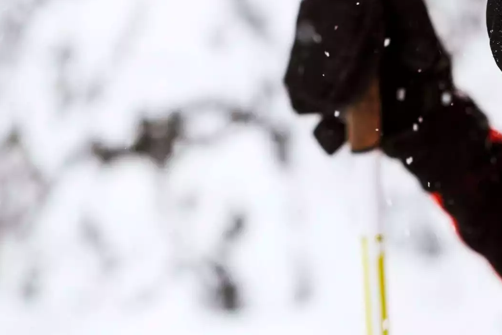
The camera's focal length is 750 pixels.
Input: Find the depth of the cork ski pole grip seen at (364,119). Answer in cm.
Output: 56 centimetres
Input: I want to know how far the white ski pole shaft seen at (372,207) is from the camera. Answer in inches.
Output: 24 inches
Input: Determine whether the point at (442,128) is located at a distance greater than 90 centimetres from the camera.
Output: no
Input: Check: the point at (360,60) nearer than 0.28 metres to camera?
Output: no
